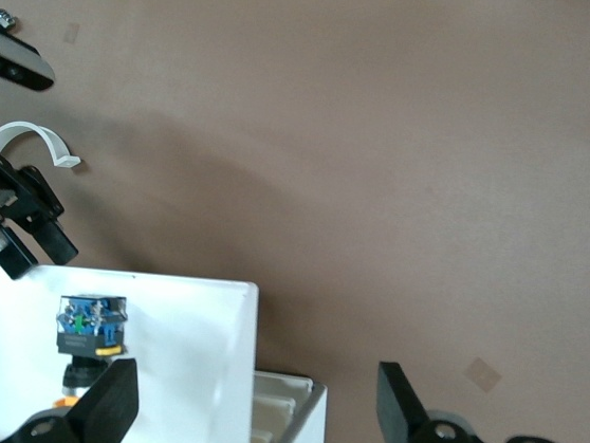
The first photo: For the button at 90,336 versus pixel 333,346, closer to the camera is the button at 90,336.
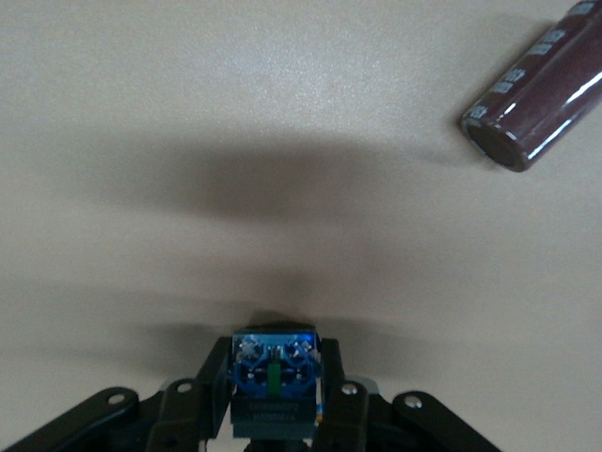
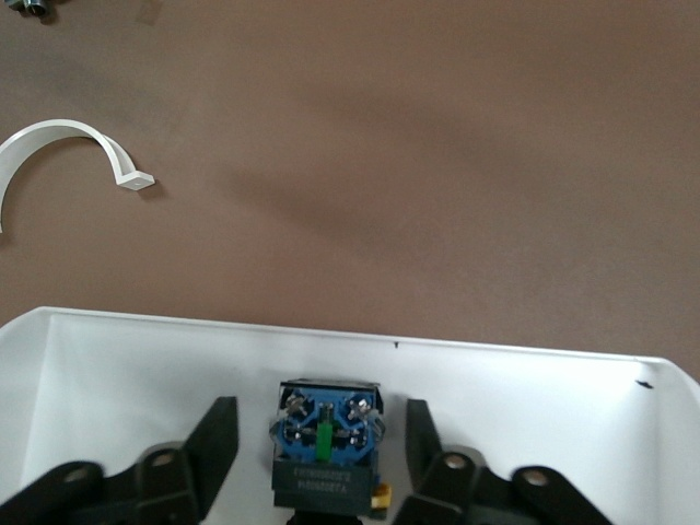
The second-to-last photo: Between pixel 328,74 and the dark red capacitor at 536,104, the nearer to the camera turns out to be the dark red capacitor at 536,104.
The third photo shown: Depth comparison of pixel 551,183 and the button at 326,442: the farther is pixel 551,183.
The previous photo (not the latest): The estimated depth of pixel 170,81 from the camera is 14.2 centimeters.
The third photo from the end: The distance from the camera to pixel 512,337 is 41.9 centimeters.
